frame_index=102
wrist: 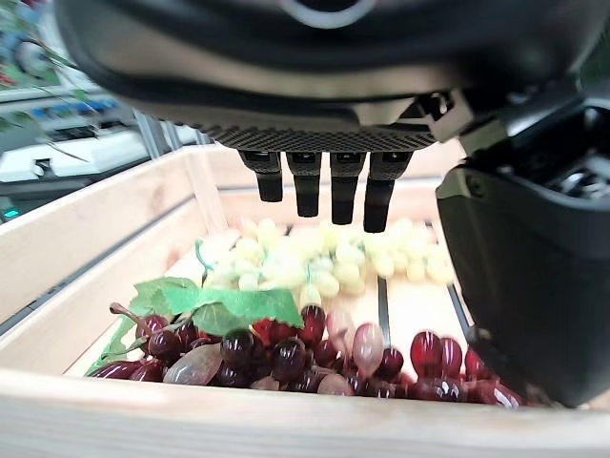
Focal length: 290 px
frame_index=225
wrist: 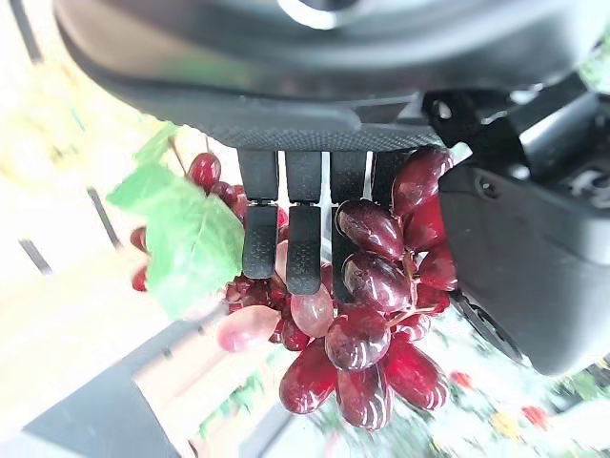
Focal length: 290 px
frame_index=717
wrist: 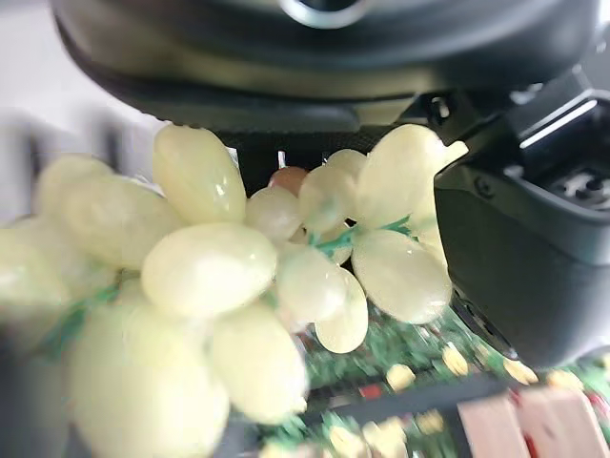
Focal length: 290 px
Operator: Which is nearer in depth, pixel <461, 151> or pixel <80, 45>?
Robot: pixel <80, 45>
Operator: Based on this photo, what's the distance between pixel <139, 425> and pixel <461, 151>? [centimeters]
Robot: approx. 10.2 centimeters
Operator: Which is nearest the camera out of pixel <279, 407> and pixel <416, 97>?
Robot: pixel <416, 97>
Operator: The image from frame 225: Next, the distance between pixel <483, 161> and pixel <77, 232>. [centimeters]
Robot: approx. 38.1 centimeters
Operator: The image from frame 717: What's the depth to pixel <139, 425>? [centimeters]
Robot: approx. 6.7 centimeters
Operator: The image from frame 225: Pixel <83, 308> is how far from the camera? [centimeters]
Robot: approx. 27.4 centimeters
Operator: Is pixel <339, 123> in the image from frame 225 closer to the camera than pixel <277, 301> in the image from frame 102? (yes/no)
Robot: yes
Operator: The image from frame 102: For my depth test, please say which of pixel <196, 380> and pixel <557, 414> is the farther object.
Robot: pixel <196, 380>
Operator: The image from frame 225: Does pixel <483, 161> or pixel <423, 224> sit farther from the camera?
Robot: pixel <423, 224>
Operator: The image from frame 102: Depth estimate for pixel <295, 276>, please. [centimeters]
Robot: approx. 24.6 centimeters
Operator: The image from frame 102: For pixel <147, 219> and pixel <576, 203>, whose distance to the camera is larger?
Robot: pixel <147, 219>
